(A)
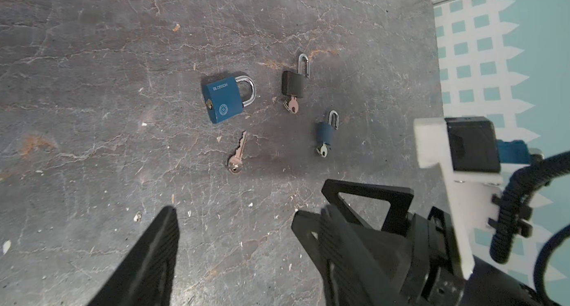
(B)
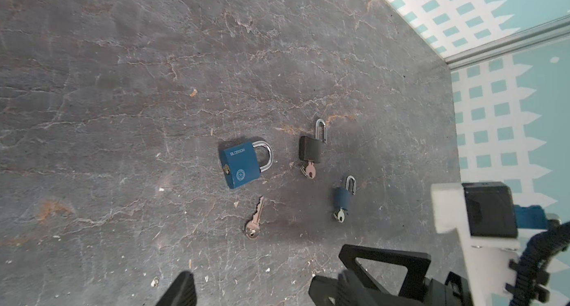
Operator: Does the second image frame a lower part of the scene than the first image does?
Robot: no
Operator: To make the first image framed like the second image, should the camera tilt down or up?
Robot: up
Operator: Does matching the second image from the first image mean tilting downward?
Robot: no
